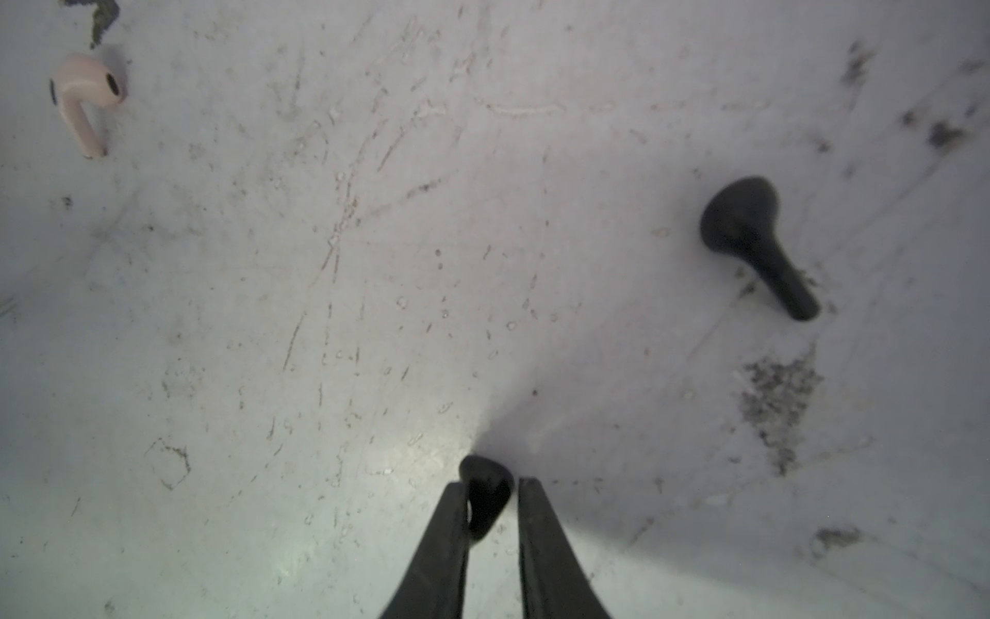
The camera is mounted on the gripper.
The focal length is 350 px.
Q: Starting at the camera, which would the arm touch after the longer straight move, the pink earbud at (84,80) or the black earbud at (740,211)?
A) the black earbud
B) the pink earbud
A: B) the pink earbud
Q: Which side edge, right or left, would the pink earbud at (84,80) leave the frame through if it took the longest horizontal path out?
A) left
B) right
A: B) right
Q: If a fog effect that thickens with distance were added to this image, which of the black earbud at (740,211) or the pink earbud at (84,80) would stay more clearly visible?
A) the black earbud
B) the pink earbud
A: A) the black earbud
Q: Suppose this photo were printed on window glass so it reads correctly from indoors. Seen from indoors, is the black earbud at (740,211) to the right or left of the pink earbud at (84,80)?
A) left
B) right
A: B) right
